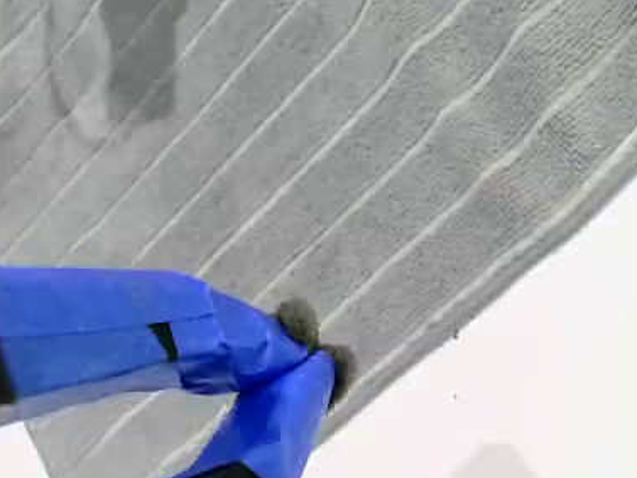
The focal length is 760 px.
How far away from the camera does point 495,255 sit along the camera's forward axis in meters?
0.208

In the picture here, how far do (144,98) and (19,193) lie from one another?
2.41 inches

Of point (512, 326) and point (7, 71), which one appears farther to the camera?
point (7, 71)

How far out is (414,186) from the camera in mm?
220

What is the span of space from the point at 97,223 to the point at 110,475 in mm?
84

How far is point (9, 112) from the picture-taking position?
293 mm

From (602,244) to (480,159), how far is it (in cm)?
4.1

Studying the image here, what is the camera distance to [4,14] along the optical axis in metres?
0.299

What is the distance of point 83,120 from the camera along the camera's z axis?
0.908ft

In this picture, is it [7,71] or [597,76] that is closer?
[597,76]

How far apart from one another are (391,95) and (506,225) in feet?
0.173

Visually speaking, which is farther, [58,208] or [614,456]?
[58,208]

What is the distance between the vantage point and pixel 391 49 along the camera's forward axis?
0.229 metres

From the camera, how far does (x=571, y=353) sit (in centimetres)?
20.0

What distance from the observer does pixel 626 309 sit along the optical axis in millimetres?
197

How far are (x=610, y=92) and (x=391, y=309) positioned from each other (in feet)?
0.276

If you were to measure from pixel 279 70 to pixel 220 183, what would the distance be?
0.040m

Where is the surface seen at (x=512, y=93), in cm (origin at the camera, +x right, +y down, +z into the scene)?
(5.4, -4.0, 21.1)

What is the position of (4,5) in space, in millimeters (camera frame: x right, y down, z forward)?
(-115, -86, 299)

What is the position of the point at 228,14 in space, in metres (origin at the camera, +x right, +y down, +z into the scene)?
(-0.029, -0.072, 0.255)

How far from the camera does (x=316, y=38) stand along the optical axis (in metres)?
0.241
